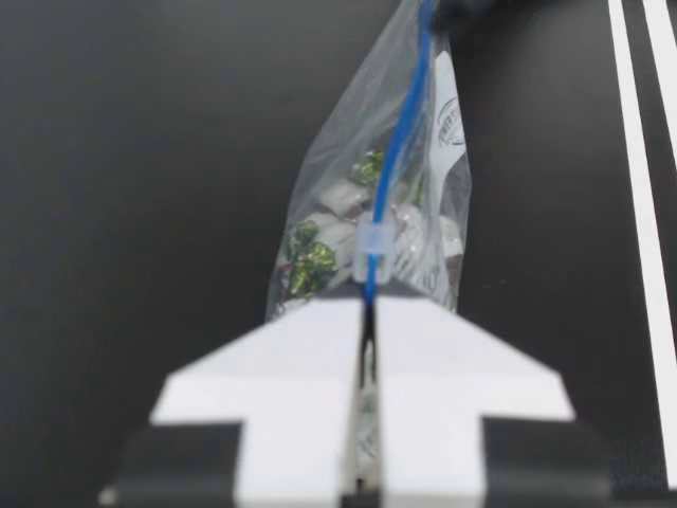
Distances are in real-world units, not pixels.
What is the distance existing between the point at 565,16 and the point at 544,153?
156mm

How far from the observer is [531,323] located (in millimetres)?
310

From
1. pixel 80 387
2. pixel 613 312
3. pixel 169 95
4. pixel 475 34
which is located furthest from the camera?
pixel 475 34

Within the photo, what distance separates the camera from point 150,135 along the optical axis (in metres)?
0.363

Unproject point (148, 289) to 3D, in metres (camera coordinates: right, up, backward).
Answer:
(-0.094, -0.017, -0.301)

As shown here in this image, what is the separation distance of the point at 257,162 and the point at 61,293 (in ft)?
0.390

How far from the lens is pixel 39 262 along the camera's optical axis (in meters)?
0.304

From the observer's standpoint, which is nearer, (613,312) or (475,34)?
(613,312)

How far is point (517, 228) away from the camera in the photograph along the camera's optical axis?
347 millimetres

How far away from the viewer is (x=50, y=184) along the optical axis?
33.4 centimetres

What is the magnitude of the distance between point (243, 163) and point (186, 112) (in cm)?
5.2

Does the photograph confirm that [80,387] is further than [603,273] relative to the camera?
No

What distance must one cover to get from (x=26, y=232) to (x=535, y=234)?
0.811 feet

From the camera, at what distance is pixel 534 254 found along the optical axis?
337 millimetres

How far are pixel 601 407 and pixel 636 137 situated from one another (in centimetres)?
19.1

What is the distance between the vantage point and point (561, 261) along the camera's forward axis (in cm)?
33.5

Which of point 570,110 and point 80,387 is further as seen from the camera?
point 570,110

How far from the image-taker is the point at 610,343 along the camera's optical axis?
0.307m

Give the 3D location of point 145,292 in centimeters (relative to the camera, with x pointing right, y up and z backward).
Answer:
(-9.5, -1.9, -30.0)

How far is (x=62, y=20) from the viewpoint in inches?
16.57

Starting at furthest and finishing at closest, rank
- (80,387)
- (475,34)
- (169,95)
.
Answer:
1. (475,34)
2. (169,95)
3. (80,387)

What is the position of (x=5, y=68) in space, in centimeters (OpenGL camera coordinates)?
(-20.3, 10.5, -38.6)

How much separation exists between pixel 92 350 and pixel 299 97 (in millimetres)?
191
